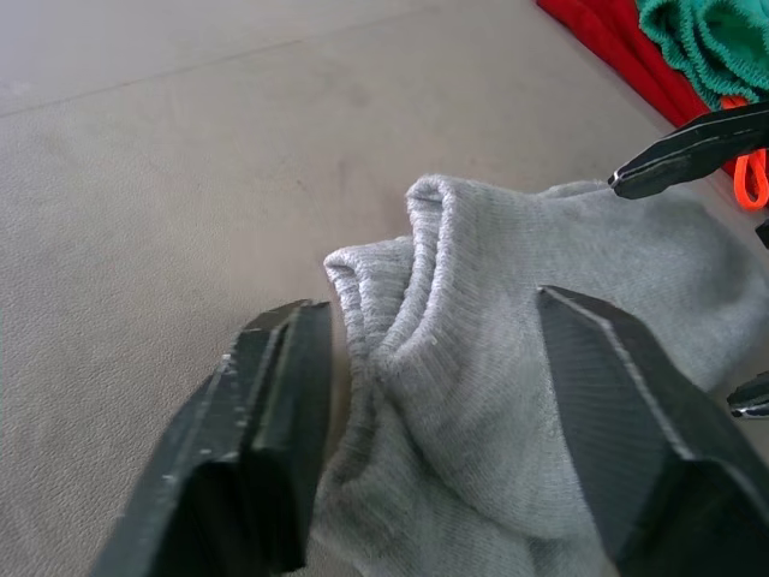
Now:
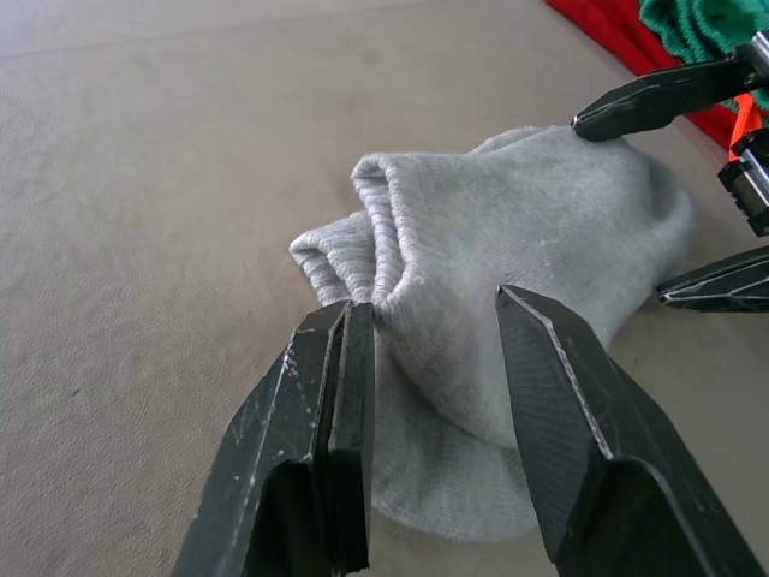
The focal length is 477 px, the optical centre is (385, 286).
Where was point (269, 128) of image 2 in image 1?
[237, 199]
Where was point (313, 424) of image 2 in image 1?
on the gripper
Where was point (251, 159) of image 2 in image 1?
[218, 252]
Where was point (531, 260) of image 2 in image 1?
hidden
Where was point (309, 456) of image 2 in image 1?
on the gripper
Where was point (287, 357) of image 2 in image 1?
on the gripper
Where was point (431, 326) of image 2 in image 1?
moved
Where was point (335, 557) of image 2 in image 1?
on the gripper
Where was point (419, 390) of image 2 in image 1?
moved
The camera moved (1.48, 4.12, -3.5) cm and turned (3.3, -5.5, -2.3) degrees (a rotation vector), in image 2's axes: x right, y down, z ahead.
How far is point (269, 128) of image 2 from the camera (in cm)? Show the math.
In image 1: (237, 199)
Lens distortion: small
With the camera's turn undone = (237, 199) rotated by (-3.3, 5.5, 2.3) degrees = (290, 224)
Parallax in y = 224 - 128 = 96 px
Pixels from centre = 224 - 286 = -62 px
Depth = (focal length × move down - pixels from centre × move ahead) / parallax = (477 × 4.12 - (-62) × (-3.5)) / 96 = (1965.24 - 217) / 96 = 1748.24 / 96 = 18.2 cm
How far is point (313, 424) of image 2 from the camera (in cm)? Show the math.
In image 1: it moves with the camera, so can't triangulate
Depth by eye ≈ 6.1 cm
